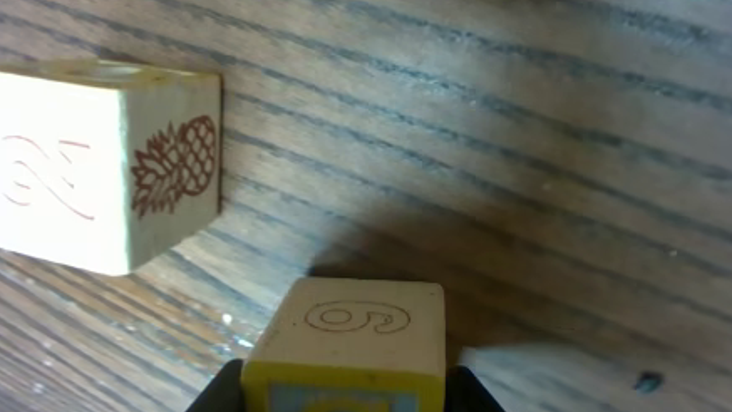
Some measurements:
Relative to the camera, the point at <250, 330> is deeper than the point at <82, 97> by 0.041 m.
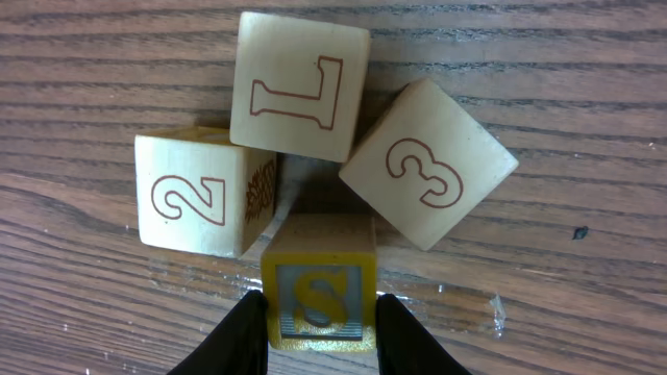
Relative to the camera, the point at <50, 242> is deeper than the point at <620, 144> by 0.032 m.
